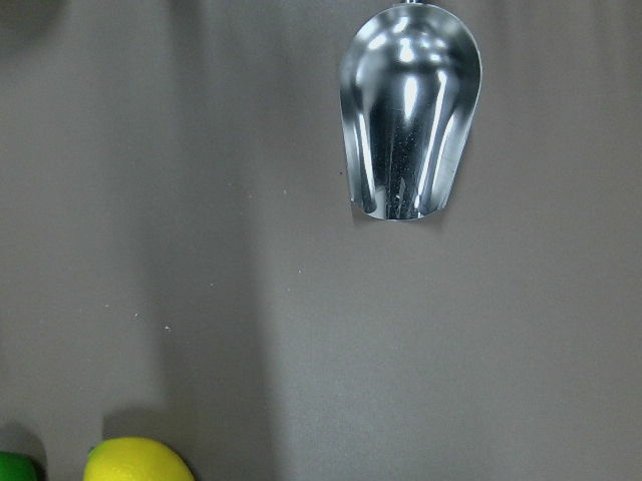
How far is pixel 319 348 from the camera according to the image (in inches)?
14.40

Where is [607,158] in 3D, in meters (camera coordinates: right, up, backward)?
(0.215, 0.061, -0.350)

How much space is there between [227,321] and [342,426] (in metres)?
0.12

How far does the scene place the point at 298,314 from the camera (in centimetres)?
36.5

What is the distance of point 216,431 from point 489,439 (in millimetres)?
217

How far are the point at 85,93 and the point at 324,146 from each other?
0.625 feet

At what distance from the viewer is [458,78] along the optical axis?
322 millimetres

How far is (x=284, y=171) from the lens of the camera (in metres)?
0.36

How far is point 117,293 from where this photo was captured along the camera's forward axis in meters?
0.37

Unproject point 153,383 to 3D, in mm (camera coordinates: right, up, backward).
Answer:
(-135, -116, -372)

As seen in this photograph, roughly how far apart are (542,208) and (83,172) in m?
0.36

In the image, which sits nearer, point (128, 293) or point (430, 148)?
point (430, 148)

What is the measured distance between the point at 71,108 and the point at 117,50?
2.28 inches

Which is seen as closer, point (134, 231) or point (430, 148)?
point (430, 148)

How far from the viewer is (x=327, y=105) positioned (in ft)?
1.17

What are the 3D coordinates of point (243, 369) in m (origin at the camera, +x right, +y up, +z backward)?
(-0.063, -0.104, -0.369)

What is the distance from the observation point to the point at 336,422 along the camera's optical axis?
14.51 inches

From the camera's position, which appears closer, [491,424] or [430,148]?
[430,148]

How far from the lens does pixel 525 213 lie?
35.4cm

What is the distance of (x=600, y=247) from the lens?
35.4 cm

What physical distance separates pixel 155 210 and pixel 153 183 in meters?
0.02
